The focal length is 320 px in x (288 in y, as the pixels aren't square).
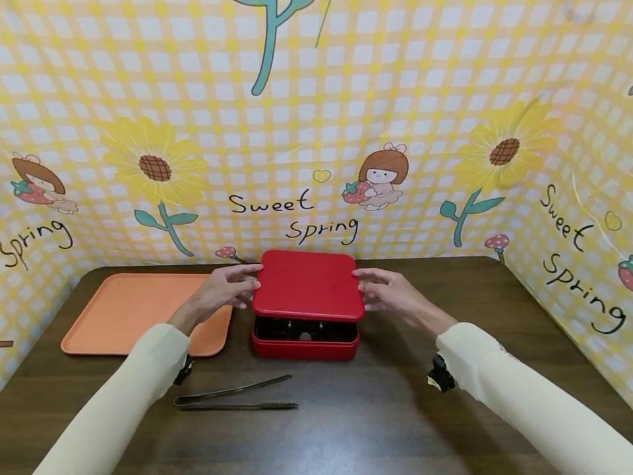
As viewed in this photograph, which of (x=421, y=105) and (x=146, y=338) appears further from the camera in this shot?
(x=421, y=105)

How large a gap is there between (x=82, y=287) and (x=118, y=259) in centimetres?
9.9

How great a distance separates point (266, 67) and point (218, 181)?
220 millimetres

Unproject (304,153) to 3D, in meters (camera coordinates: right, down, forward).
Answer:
(-0.021, -0.159, 0.547)

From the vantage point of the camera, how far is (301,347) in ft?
1.794

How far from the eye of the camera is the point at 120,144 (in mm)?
507

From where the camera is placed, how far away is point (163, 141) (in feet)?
1.625

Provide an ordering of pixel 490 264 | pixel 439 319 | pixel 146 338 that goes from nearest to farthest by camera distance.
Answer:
pixel 146 338, pixel 439 319, pixel 490 264

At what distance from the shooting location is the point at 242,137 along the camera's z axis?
0.501m

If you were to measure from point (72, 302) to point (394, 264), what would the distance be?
0.807 metres

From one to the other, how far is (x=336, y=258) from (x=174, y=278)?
0.336 metres

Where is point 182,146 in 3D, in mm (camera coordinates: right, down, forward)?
(-216, -162, 503)

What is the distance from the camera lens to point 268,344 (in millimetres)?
537

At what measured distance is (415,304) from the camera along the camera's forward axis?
1.593ft

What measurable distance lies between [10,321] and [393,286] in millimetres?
692

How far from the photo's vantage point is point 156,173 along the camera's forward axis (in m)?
0.546

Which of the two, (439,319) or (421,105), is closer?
(439,319)

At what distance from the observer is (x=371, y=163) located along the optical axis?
23.67 inches

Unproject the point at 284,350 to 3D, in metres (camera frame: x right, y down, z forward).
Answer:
(-0.055, 0.215, 0.549)

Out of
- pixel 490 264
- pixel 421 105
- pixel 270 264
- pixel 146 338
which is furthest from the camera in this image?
pixel 490 264

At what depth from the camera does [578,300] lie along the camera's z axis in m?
0.593

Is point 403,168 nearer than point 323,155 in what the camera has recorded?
No

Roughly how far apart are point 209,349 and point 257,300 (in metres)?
0.156
